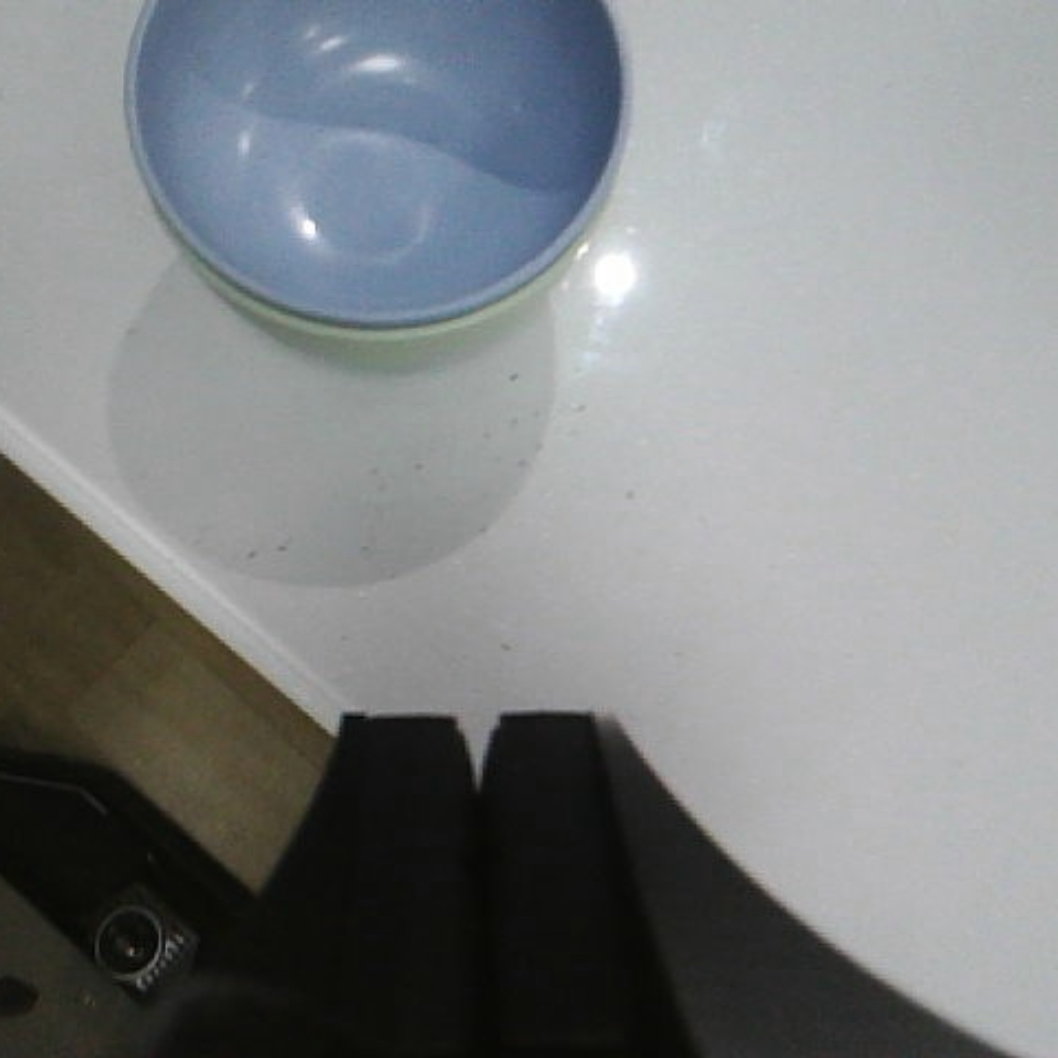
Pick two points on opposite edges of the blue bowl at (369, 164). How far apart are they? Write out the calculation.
True size ≈ 12.5 cm
Opposite edges: (139, 164), (613, 164)
Apparent size = 613 - 139 = 474 px
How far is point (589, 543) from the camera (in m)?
0.328
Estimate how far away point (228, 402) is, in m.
0.340
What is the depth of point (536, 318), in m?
0.354
